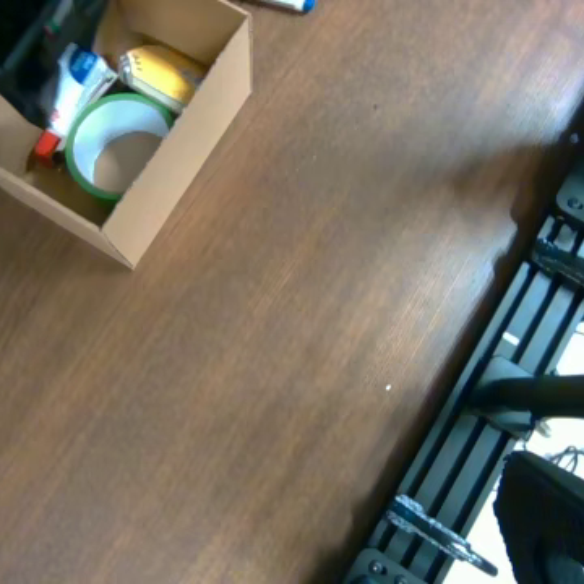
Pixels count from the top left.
How much do I need to move up or down, in my own frame, to center the gripper on the green tape roll? Up 0.014 m
In which direction and by how much should the end effector translate sideways to align with the green tape roll? Left 0.099 m
Give the depth of the green tape roll relative to the camera. 0.428 m
